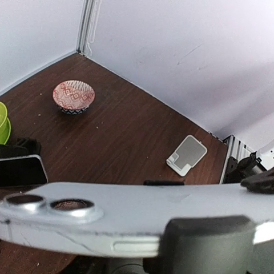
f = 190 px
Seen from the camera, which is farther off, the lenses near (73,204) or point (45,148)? point (45,148)
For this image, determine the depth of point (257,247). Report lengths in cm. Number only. 42.2
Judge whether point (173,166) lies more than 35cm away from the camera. Yes.
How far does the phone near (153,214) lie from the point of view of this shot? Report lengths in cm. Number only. 6.0
